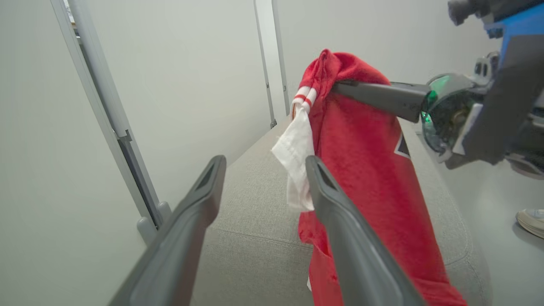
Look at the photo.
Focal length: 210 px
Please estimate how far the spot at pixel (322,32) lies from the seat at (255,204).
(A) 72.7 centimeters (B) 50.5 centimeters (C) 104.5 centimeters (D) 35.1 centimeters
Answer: C
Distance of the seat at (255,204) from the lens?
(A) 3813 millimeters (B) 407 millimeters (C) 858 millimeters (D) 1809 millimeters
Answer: B
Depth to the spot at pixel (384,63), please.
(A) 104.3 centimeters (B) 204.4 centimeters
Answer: A
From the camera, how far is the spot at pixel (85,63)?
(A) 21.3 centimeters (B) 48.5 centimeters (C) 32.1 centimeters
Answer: B
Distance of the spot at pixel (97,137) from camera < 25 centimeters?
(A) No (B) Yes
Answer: A
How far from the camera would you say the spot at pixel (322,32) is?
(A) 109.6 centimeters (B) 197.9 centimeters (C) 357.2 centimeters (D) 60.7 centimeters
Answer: A
